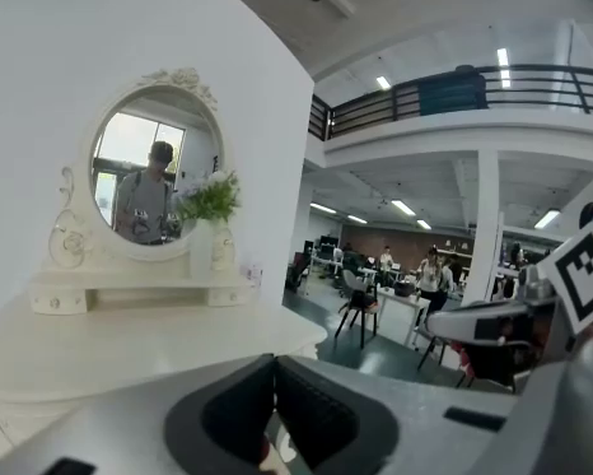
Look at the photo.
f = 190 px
camera range to the point at x=113, y=378: 18.5 cm
camera range to the point at x=117, y=237: 45.5 cm
camera range to the point at x=269, y=287: 92.7 cm
